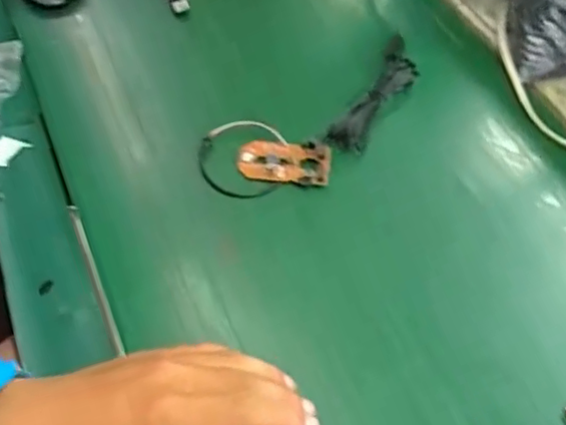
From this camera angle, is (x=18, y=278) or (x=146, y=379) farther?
(x=18, y=278)

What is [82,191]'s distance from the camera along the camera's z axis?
22.81 inches

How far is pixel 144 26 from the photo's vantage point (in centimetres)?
64.9

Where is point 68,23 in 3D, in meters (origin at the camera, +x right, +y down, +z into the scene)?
(-0.200, -0.176, 0.551)

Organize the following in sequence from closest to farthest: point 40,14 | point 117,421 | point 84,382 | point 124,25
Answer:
point 117,421
point 84,382
point 40,14
point 124,25

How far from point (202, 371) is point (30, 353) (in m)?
0.120

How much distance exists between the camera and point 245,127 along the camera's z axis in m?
0.472

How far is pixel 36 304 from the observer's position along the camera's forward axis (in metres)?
0.376

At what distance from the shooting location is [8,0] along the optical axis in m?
0.554

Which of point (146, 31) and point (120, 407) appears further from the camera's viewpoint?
point (146, 31)

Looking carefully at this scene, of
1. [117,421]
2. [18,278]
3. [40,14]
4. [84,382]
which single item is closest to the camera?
[117,421]

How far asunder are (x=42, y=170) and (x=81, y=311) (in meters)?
0.130

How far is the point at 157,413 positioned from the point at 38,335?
0.409ft

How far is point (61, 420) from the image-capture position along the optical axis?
11.44 inches

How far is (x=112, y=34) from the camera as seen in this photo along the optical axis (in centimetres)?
64.3

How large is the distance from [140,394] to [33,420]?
5.4cm

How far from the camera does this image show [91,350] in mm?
369

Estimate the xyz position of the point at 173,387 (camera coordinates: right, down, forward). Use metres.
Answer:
(-0.056, 0.089, 0.301)

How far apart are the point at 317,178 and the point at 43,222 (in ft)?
0.659

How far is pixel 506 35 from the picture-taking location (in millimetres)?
558

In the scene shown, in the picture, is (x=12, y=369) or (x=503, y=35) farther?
(x=503, y=35)

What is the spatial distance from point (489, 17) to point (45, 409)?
1.673 ft

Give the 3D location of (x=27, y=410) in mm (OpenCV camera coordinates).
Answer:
(-128, 99, 297)
